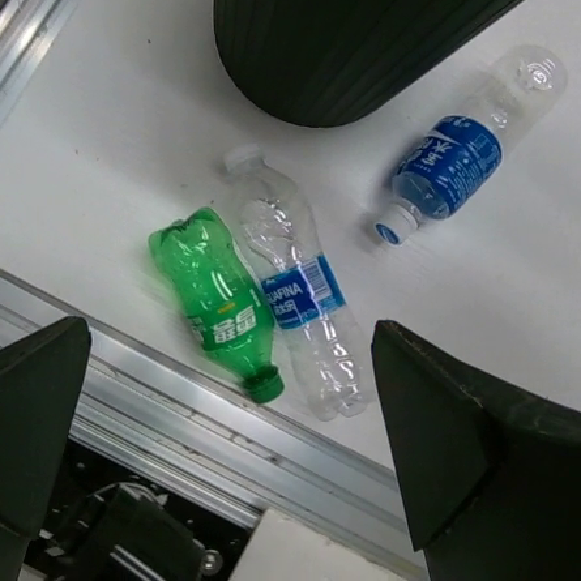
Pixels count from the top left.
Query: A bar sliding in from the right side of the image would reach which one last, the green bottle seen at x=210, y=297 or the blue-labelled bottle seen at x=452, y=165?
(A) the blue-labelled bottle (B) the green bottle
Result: (B) the green bottle
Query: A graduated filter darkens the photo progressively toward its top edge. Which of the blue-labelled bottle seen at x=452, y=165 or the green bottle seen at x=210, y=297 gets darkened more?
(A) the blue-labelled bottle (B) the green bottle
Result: (A) the blue-labelled bottle
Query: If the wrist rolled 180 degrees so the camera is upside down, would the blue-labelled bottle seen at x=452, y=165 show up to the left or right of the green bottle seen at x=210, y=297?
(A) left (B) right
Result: (A) left
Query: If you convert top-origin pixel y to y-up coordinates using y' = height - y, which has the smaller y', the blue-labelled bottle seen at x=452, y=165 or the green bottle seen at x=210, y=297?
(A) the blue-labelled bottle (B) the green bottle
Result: (B) the green bottle
